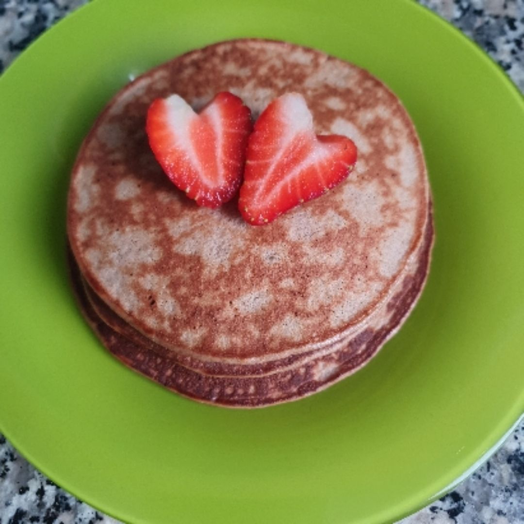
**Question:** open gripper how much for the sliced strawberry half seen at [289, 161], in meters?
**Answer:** 0.041 m

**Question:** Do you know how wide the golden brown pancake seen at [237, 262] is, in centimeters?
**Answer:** 12.4 cm

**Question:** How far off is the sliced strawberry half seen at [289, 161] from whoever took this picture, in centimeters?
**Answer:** 31.7 cm

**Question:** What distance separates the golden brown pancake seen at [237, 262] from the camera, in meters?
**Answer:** 0.322 m

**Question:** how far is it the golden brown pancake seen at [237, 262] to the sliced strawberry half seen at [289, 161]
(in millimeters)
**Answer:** 38 mm

